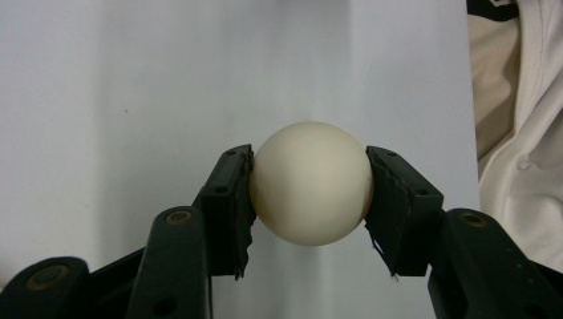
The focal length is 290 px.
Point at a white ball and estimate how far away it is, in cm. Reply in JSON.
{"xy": [311, 185], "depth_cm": 7.3}
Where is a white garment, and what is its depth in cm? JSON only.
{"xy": [521, 168], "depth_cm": 20.0}
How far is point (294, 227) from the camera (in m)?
0.08
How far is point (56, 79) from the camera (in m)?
0.15
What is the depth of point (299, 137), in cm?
8.0
